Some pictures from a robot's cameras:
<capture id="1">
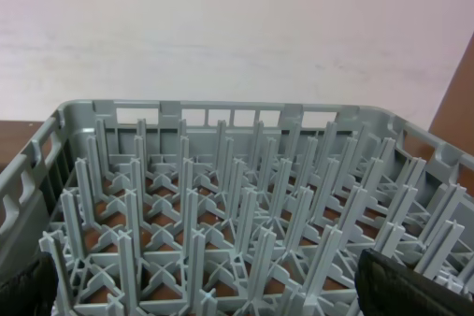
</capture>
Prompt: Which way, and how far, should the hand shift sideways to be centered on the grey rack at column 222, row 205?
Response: Right 2.6 centimeters

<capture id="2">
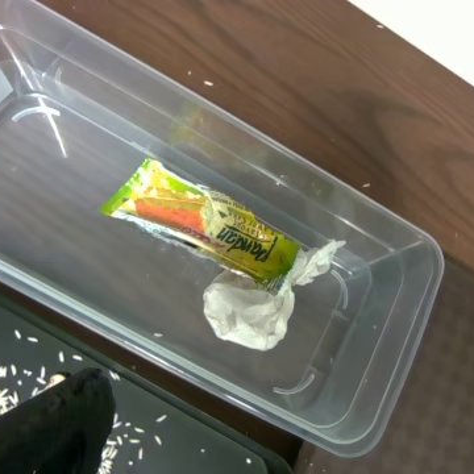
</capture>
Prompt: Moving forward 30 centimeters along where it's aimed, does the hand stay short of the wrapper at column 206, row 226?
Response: No

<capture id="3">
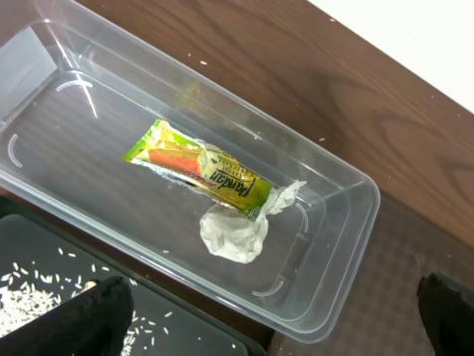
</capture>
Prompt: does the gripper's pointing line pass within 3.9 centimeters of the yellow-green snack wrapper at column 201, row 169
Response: No

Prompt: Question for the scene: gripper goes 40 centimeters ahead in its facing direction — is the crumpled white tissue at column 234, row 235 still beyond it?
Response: No

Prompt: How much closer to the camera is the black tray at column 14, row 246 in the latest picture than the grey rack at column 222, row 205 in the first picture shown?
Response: 11.9 centimeters

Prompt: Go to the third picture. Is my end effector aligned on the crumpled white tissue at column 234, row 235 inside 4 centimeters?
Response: No

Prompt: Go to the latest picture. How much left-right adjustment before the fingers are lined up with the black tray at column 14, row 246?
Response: Left 21.5 centimeters

